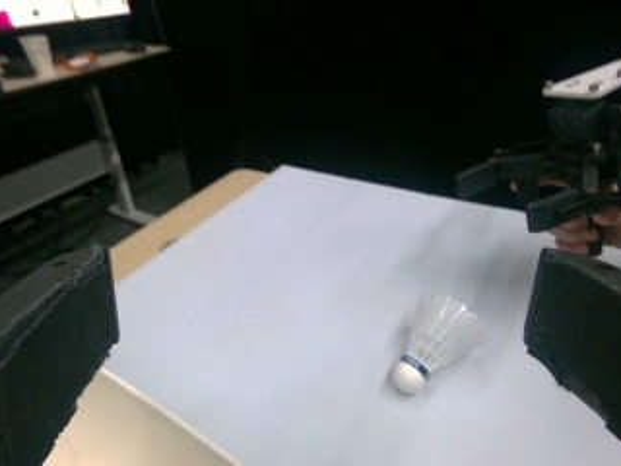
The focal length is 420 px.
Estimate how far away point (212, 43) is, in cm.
157.5
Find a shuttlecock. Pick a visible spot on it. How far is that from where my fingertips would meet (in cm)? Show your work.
Where the fingertips would meet: pixel (321, 257), depth ≈ 11.2 cm
Shuttlecock: pixel (437, 340), depth ≈ 33.7 cm
Ahead = object depth - fingertip depth = 33.7 - 11.2 = 22.5 cm
Right of the fingertips ≈ 11.5 cm
Down from the fingertips ≈ 8.1 cm
Total distance = √(ahead² + right² + down²) = √(22.5² + 11.5² + 8.1²) = 26.5 cm
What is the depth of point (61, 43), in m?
1.613
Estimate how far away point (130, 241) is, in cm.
61.5
